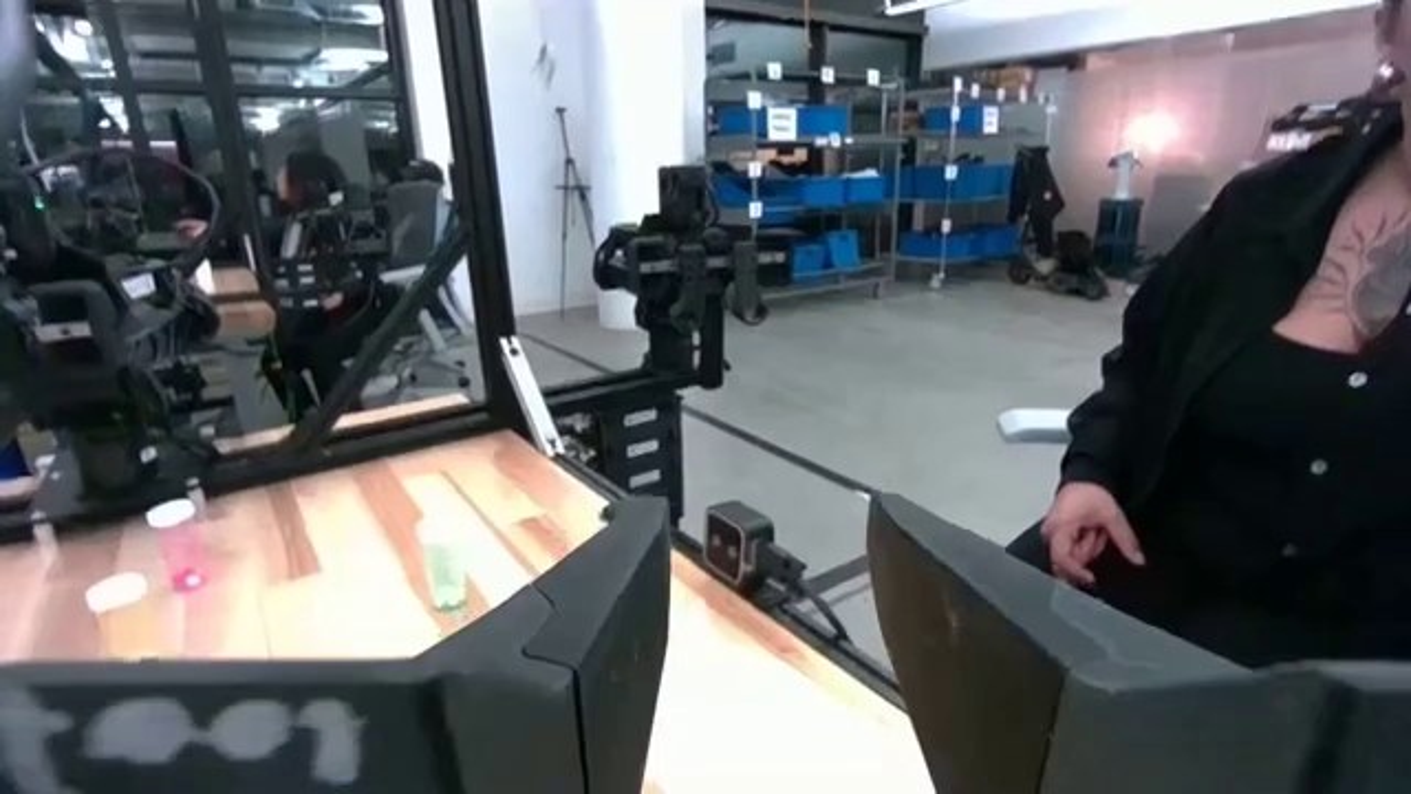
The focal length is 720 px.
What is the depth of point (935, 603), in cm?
8.1
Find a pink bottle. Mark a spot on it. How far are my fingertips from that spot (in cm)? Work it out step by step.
Where the fingertips would meet: at (777, 529), depth ~ 11.0 cm
Pink bottle: at (173, 521), depth ~ 51.1 cm
Ahead = object depth - fingertip depth = 51.1 - 11.0 = 40.1 cm
Right of the fingertips ~ -39.9 cm
Down from the fingertips ~ 6.6 cm
Distance = sqrt(ahead**2 + right**2 + down**2) = sqrt(40.1**2 + (-39.9)**2 + 6.6**2) = 57.0 cm
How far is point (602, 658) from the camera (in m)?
0.07
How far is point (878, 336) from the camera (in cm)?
454.0
